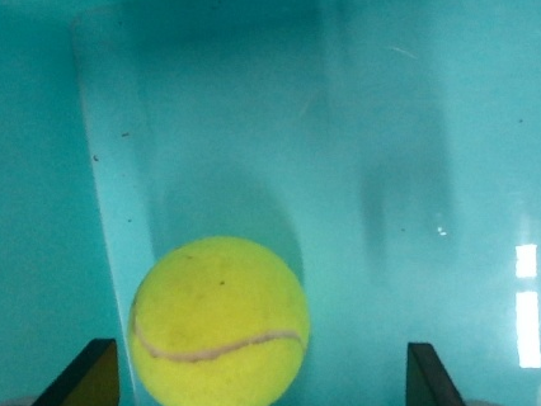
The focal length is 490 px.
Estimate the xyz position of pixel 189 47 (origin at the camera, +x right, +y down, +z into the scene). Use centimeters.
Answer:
(-3.3, -6.5, 20.3)

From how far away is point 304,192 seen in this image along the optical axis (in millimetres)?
202

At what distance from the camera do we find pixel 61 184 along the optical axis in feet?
0.68

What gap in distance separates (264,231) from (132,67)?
0.09 metres

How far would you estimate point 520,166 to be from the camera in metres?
0.18

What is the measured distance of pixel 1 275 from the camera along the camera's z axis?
0.18 m

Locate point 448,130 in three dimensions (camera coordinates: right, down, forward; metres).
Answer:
(0.068, -0.028, 0.182)

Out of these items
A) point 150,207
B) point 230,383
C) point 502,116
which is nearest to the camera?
point 230,383

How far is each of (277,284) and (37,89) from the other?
0.405 ft

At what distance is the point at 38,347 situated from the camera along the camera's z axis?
0.19 m

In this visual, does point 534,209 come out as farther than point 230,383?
Yes

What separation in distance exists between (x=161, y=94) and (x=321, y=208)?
0.274 ft

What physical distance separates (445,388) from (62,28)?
0.20 m

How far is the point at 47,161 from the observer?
201 mm

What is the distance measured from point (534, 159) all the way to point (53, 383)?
0.17m

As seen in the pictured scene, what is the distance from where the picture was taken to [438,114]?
182 millimetres

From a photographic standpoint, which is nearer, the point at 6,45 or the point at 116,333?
the point at 6,45

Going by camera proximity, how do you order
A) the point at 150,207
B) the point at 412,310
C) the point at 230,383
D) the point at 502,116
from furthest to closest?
the point at 150,207 → the point at 412,310 → the point at 502,116 → the point at 230,383

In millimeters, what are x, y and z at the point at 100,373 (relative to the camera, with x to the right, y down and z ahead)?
(-47, 48, 143)

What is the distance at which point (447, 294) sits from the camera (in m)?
0.19

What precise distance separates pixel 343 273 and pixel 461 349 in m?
0.06

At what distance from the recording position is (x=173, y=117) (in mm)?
211
